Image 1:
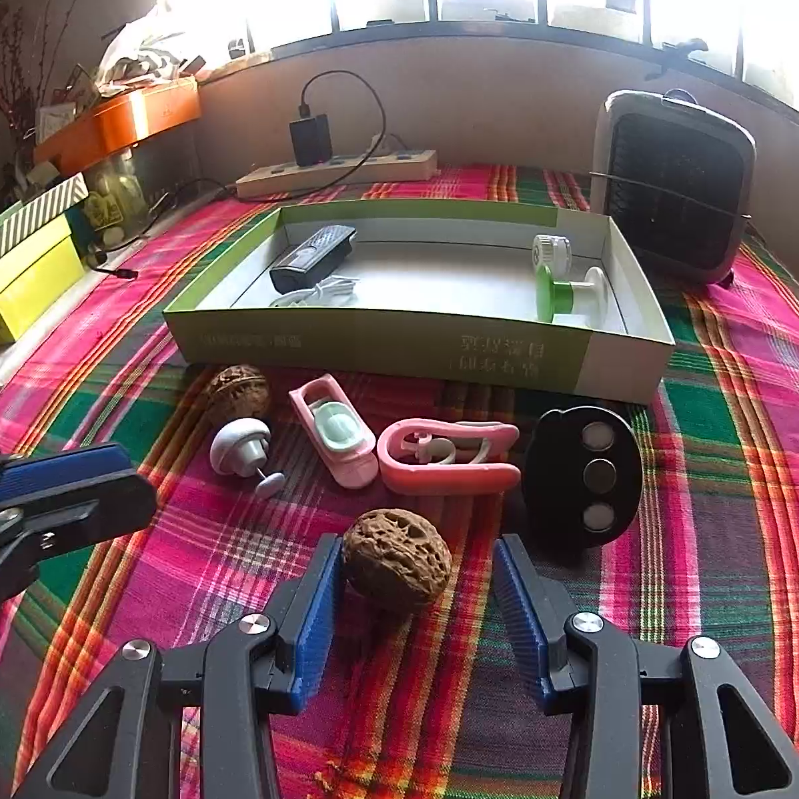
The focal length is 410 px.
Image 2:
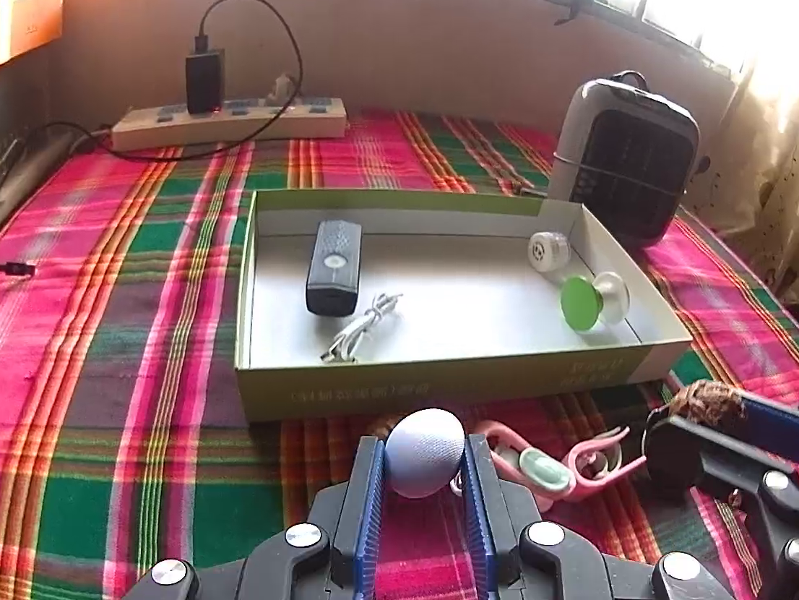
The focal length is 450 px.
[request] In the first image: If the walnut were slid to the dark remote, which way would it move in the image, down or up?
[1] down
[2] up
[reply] [2] up
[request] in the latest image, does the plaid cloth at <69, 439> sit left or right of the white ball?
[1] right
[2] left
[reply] [2] left
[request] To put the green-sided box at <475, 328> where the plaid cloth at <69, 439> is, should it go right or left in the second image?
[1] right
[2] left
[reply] [2] left
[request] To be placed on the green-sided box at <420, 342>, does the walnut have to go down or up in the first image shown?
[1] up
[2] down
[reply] [1] up
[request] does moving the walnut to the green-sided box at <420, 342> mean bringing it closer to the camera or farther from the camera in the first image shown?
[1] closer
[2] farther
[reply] [2] farther
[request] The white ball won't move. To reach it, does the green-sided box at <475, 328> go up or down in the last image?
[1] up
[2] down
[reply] [2] down
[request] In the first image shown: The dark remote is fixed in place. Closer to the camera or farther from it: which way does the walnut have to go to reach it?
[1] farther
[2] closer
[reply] [1] farther
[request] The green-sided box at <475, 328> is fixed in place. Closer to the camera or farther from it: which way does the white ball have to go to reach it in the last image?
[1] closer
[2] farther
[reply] [2] farther
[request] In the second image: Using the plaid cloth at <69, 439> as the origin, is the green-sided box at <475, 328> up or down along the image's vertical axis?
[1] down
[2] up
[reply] [2] up
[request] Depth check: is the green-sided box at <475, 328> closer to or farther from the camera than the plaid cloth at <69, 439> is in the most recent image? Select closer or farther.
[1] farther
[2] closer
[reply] [1] farther
